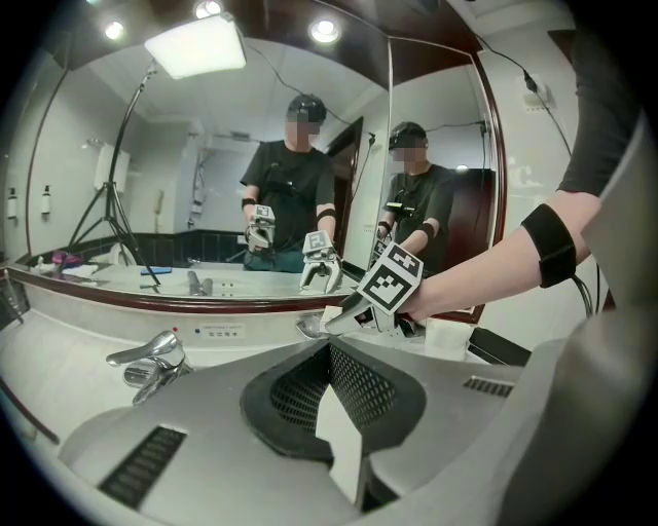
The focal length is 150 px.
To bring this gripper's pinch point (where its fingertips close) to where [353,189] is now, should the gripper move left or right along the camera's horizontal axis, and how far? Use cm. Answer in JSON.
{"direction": "right", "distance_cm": 17.3}

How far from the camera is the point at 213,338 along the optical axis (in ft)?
0.93

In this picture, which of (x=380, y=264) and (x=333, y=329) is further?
(x=333, y=329)

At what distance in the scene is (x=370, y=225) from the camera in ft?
2.74

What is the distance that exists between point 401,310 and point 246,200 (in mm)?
865

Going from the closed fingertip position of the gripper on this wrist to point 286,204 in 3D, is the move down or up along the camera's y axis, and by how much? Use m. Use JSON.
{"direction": "up", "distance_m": 0.378}

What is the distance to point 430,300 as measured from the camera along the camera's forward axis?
0.21 metres

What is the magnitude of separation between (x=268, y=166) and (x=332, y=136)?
887 mm

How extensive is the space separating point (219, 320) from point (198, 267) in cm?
213.1

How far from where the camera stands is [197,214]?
1728 millimetres

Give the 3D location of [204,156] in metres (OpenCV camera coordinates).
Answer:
(-1.624, -1.398, 1.510)

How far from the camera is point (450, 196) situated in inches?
24.52

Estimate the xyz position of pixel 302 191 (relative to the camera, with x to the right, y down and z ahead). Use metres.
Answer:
(-0.134, -0.402, 0.843)

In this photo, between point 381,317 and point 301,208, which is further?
point 301,208

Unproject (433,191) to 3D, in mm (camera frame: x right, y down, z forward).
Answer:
(554, -361, 668)

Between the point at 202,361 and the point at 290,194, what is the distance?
84.5cm

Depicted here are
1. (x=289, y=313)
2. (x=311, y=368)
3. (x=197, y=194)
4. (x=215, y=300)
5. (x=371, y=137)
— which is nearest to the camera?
(x=311, y=368)

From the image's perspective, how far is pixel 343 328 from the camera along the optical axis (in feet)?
0.89

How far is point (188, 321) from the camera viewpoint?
0.831 feet

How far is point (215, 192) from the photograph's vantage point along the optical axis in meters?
1.77

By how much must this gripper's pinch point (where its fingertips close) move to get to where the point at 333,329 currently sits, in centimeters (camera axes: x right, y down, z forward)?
(0.6, 7.6, 16.9)

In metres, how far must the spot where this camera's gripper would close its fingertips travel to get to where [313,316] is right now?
0.27

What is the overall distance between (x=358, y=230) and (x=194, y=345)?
3.019 feet

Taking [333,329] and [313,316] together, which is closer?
[333,329]

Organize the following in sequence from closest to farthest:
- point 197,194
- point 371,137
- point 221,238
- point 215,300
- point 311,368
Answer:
point 311,368
point 215,300
point 371,137
point 197,194
point 221,238

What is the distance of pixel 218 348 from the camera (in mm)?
291

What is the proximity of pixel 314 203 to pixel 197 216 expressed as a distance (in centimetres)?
191.9
